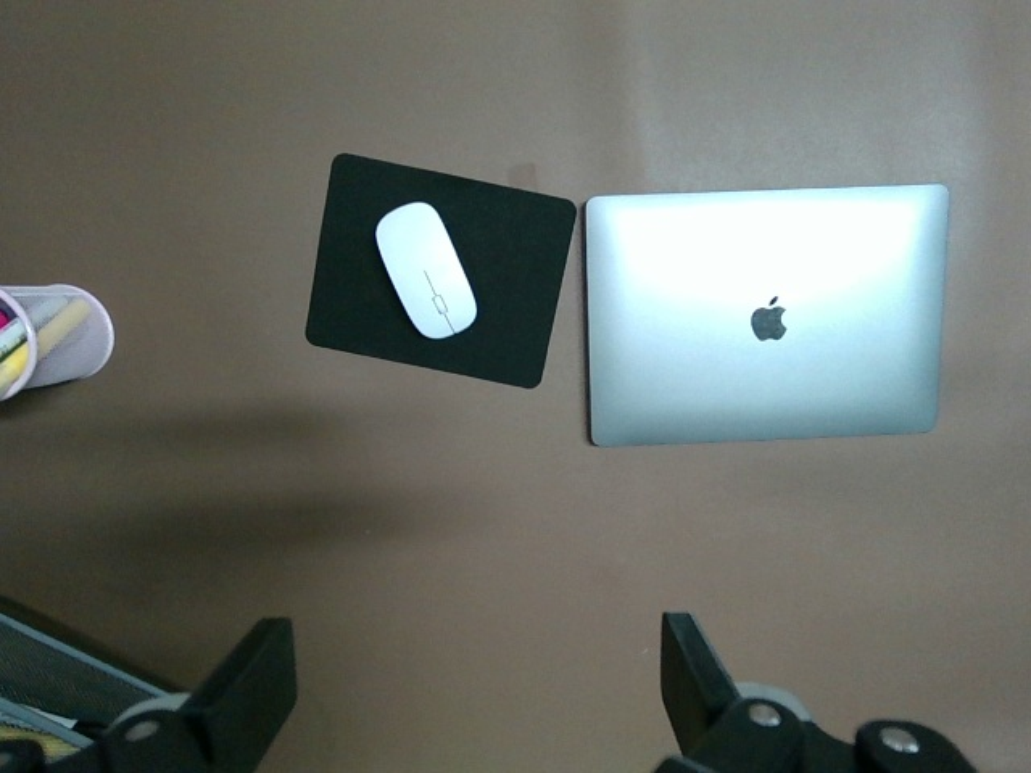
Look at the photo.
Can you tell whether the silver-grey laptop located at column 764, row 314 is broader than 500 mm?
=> No.
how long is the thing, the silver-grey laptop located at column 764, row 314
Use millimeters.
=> Around 303 mm.
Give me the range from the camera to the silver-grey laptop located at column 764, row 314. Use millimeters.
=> Around 527 mm.
